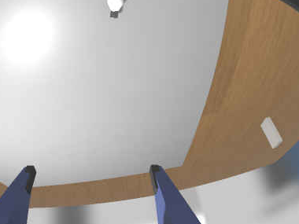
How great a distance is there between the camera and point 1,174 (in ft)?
2.043

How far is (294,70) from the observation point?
1786 mm

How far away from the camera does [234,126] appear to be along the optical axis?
7.949ft

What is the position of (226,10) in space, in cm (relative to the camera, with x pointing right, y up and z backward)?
(17.3, 21.6, -33.8)

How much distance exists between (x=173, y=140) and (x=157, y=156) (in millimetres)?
120

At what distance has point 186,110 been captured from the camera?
56.4 cm

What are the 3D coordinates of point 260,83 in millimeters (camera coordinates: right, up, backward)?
(1266, 353, -1837)

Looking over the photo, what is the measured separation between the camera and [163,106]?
52.7 cm

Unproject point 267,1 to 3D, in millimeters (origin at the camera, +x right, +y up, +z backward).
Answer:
(982, 883, -1114)

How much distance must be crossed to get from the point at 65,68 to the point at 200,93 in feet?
1.194

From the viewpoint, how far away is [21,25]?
10.07 inches

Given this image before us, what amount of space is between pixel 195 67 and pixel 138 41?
164 mm

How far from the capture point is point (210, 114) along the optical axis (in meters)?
2.085

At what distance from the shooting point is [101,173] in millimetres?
785

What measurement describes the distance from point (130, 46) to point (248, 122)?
2.551 metres

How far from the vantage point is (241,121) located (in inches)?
93.36
